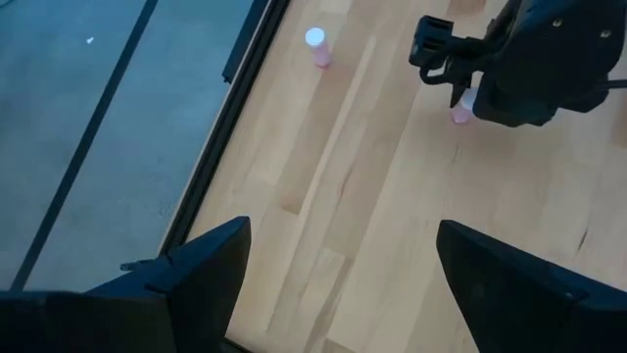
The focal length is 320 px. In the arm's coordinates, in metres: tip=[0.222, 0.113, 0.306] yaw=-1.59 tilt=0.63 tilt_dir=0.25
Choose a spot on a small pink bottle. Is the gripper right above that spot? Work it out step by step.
Small pink bottle: at (314, 35)
Spot straight below the gripper: (371, 255)
Gap right in the picture ≈ -0.060 m
Gap up in the picture ≈ 0.284 m
Picture right, in the arm's axes = (cos(yaw), sin(yaw)) = (cos(-1.59), sin(-1.59)) = (-0.019, -1.000)
Picture up, in the arm's axes = (-sin(yaw), cos(yaw)) = (1.000, -0.019)
Move = gap right × picture right + gap up × picture up = -0.060 × (-0.019, -1.000) + 0.284 × (1.000, -0.019) = (0.285, 0.055) m
Target = tip + move = (0.222, 0.113) + (0.285, 0.055) = (0.507, 0.168) m
Distance to move = √(0.285² + 0.055²) = 0.290 m
Lined up (within 0.02 m)? 0.290 ≥ 0.02, so no
